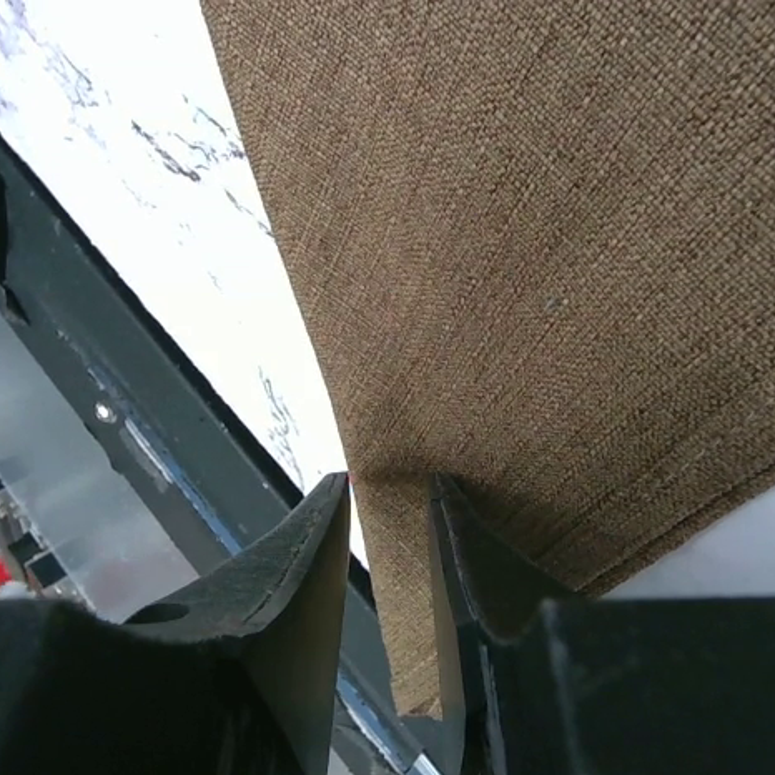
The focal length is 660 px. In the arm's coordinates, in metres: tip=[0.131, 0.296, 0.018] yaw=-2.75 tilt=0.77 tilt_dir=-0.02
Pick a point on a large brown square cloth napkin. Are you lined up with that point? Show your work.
Large brown square cloth napkin: pixel (612, 248)
Spot straight below the gripper: (408, 474)
Error right in the picture ~ 0.041 m
Error up in the picture ~ 0.064 m
Picture right, in the arm's axes = (cos(yaw), sin(yaw)) = (cos(-2.75), sin(-2.75)) = (-0.924, -0.382)
Picture up, in the arm's axes = (-sin(yaw), cos(yaw)) = (0.382, -0.924)
Move = error right * picture right + error up * picture up = 0.041 * (-0.924, -0.382) + 0.064 * (0.382, -0.924) = (-0.013, -0.075) m
New position = tip + move = (0.131, 0.296) + (-0.013, -0.075) = (0.118, 0.221) m
Length of the move = sqrt((-0.013)**2 + (-0.075)**2) = 0.076 m
Lined up (within 0.02 m)? 0.076 >= 0.02, so no
